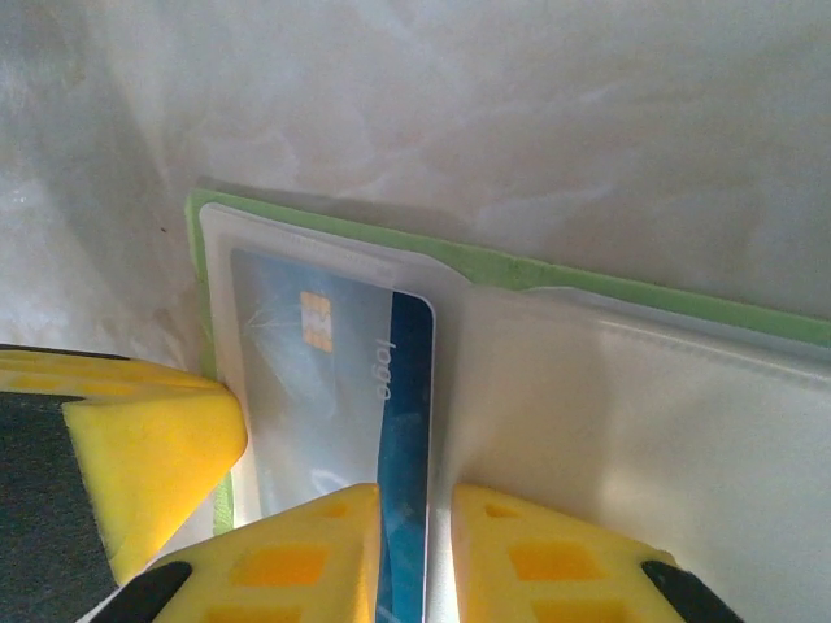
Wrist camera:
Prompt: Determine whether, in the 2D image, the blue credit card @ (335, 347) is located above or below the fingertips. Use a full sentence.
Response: The blue credit card @ (335, 347) appears above the fingertips in the 2D image.

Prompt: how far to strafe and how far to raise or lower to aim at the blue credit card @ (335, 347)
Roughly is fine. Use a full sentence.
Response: Pointing the fingers straight at the blue credit card @ (335, 347) calls for a shift of 2 centimetres left and 2 centimetres up.

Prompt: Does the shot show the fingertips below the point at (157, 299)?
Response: Yes.

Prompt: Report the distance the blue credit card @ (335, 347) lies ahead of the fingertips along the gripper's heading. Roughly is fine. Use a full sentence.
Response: Projected onto the approach axis, the distance from the fingertips to the blue credit card @ (335, 347) comes to 2 centimetres.

